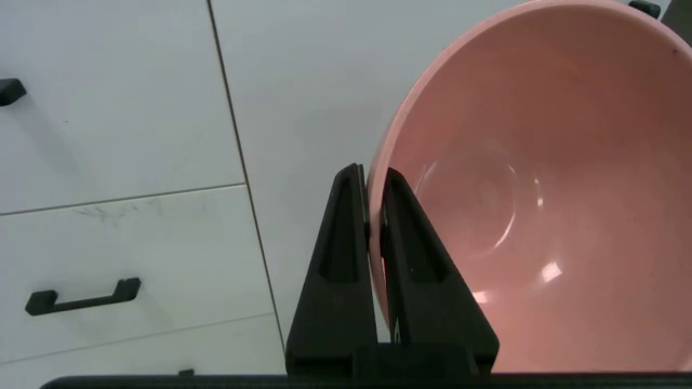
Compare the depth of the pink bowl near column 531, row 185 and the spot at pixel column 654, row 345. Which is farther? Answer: pink bowl near column 531, row 185
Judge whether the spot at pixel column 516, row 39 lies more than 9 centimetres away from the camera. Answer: yes
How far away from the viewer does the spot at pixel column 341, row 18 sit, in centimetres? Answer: 24.9
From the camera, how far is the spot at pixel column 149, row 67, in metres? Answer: 0.247
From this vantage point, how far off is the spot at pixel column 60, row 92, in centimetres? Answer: 24.7
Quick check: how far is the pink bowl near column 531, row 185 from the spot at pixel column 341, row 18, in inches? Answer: 6.8
